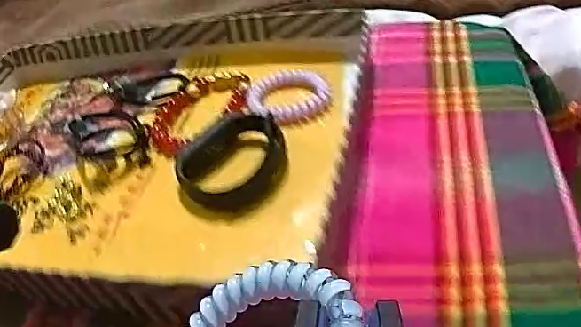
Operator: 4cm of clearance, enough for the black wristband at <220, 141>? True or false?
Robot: False
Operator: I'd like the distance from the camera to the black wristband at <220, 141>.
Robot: 12.1in
